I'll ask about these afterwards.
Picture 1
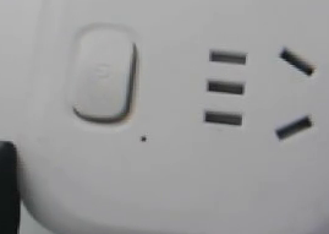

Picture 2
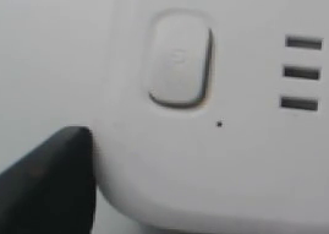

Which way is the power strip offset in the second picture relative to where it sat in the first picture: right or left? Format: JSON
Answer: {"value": "right"}
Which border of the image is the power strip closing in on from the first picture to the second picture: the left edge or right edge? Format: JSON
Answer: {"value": "right edge"}
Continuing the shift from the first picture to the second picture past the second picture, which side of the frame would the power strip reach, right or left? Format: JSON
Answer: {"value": "right"}
